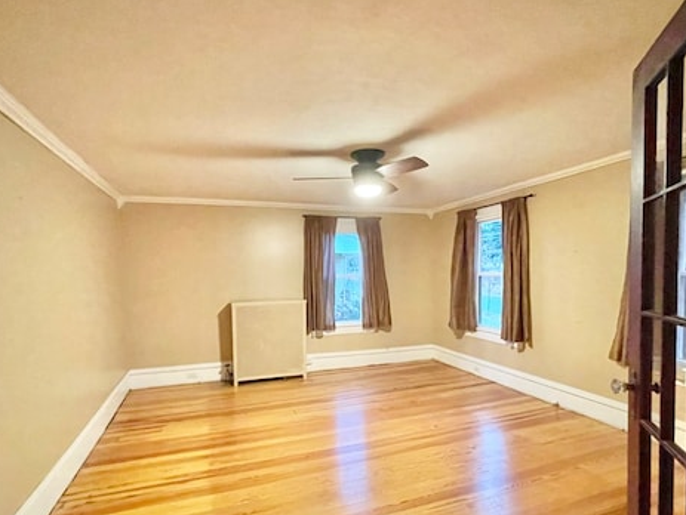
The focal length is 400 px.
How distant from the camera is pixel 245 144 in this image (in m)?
2.77

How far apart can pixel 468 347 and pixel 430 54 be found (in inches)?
164

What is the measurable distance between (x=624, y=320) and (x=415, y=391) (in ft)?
6.93

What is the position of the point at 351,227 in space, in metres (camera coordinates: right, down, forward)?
(0.12, -0.39, 5.45)

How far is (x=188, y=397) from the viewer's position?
13.6 feet

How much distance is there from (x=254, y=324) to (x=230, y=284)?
0.61m

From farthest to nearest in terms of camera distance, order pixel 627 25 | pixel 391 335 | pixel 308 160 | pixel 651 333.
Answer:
1. pixel 391 335
2. pixel 308 160
3. pixel 627 25
4. pixel 651 333

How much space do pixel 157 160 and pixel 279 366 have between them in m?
2.70

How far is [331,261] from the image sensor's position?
524cm

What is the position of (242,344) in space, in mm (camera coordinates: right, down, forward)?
(-1195, 1045, 4636)

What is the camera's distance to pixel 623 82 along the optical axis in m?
1.96

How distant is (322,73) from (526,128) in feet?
4.76

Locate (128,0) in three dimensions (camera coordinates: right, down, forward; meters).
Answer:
(-0.69, -0.82, 1.36)

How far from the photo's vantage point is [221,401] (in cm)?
401

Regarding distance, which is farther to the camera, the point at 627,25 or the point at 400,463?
the point at 400,463

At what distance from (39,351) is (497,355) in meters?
4.31

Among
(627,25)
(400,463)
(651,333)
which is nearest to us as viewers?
(651,333)

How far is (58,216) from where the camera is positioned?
2612 mm

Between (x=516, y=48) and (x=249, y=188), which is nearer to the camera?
(x=516, y=48)

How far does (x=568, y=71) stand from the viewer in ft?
6.11

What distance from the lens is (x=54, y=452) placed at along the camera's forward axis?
88.6 inches

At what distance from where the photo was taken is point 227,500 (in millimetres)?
2213

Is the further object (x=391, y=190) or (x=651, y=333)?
(x=391, y=190)
